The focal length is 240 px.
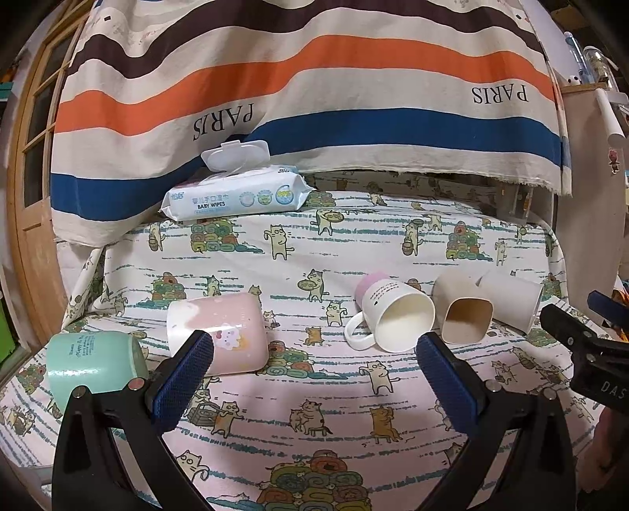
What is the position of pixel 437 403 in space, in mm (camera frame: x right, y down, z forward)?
(119, 135, 181)

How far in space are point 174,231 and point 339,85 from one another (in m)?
0.341

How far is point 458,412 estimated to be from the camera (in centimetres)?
6.1

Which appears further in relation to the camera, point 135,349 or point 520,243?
point 520,243

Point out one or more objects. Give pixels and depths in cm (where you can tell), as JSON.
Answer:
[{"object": "striped cloth", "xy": [314, 79], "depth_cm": 29.3}, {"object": "mint green cup", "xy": [92, 360]}, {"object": "pink cup", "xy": [220, 332], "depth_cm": 19.6}, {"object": "white mug", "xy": [393, 316], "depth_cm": 29.3}]

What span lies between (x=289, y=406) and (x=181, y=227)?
28.2 centimetres

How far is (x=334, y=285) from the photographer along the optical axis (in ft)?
1.168

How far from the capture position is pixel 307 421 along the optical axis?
0.580ft

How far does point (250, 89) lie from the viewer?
305mm

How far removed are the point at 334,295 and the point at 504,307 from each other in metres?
0.273

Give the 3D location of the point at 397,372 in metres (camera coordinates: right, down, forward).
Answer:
(0.091, 0.119, 0.232)

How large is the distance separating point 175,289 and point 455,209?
0.530 metres

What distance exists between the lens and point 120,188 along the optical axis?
0.244 metres

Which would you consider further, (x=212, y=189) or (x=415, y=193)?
(x=415, y=193)

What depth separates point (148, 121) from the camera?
0.785 ft

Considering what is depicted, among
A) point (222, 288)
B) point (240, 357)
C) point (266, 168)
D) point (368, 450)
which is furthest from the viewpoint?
point (222, 288)

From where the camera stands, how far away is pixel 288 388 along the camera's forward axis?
21.7 centimetres

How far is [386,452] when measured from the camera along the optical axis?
0.457 feet
